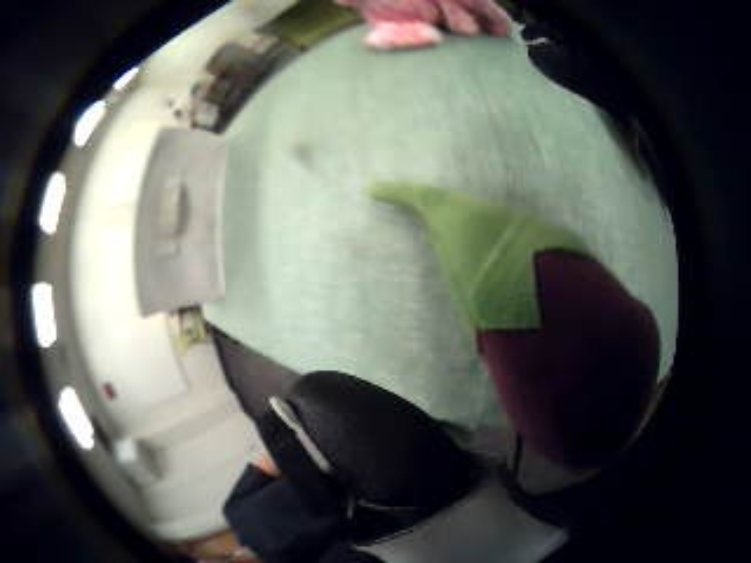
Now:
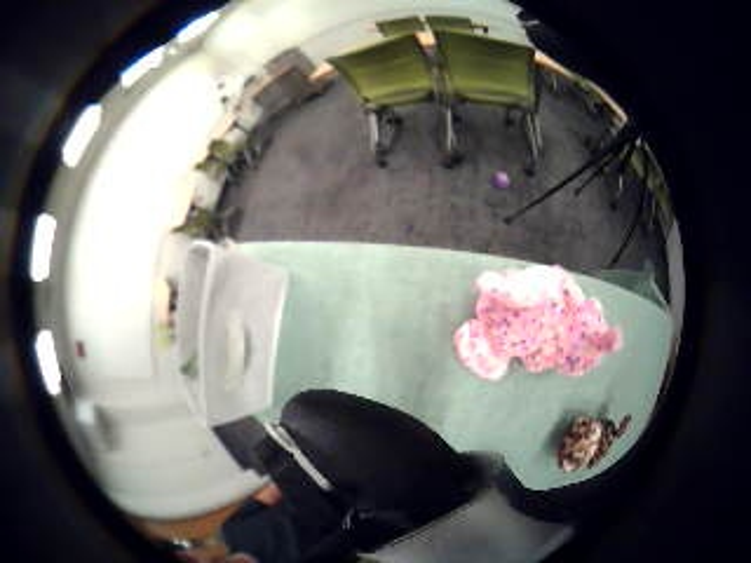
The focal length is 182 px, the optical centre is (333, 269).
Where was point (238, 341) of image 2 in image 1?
[170, 193]
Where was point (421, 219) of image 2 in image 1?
hidden
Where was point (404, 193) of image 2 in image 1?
hidden
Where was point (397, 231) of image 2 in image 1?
hidden
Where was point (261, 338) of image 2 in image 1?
[202, 200]
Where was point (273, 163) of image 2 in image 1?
hidden
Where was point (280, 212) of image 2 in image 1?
hidden
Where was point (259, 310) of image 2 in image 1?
[197, 168]
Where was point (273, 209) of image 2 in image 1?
hidden
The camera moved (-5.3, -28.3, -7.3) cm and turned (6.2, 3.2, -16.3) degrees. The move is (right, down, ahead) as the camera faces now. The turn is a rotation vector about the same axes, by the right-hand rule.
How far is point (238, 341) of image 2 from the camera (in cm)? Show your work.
Match in image 1: (170, 193)
Lens distortion: too large to triangulate
Depth by eye ≈ 28.0 cm
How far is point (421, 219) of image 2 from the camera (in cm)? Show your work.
Match in image 1: hidden, so can't triangulate
Depth by eye ≈ 96.9 cm
